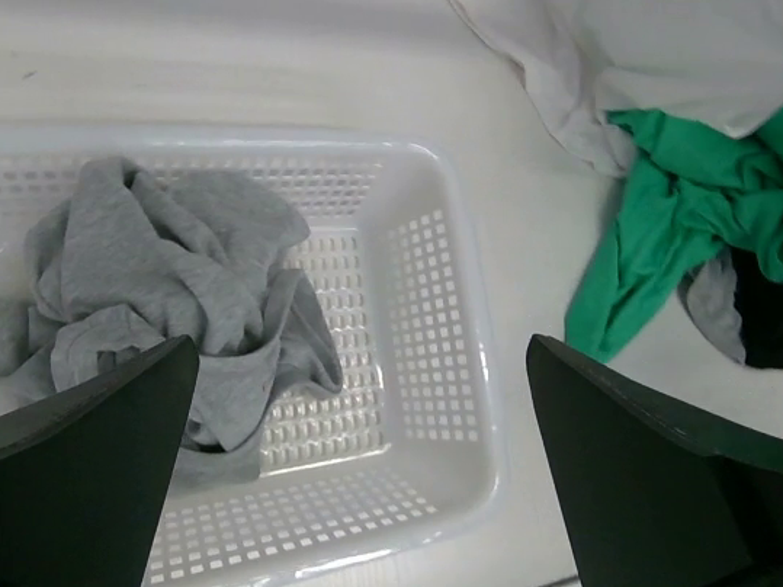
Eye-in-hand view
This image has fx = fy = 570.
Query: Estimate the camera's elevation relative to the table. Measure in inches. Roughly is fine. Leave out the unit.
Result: 17
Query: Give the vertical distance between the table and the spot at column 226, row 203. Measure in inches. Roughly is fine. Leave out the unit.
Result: 3
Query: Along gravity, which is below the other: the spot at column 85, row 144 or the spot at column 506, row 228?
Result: spot at column 506, row 228
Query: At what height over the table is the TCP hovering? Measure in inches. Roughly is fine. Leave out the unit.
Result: 12
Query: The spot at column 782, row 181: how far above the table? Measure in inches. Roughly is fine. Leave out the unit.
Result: 4
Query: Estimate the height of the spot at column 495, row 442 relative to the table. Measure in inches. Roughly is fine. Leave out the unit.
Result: 4
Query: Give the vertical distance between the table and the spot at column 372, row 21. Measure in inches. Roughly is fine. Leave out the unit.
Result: 0
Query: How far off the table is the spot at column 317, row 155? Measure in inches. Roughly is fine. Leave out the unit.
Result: 4
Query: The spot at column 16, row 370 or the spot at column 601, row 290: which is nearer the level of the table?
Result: spot at column 601, row 290
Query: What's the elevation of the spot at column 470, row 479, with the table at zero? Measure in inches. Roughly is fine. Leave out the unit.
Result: 4
